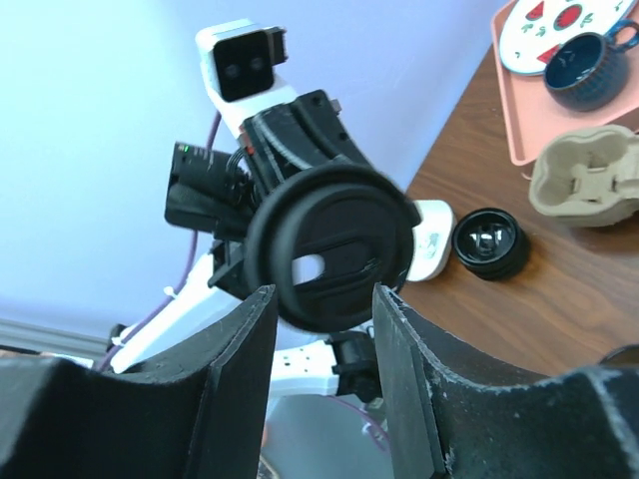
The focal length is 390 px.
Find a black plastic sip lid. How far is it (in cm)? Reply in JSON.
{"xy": [491, 244], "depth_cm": 53.0}
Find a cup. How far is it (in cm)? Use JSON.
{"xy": [586, 72], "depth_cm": 49.0}
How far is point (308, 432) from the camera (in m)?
0.784
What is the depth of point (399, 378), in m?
0.100
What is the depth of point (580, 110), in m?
0.514
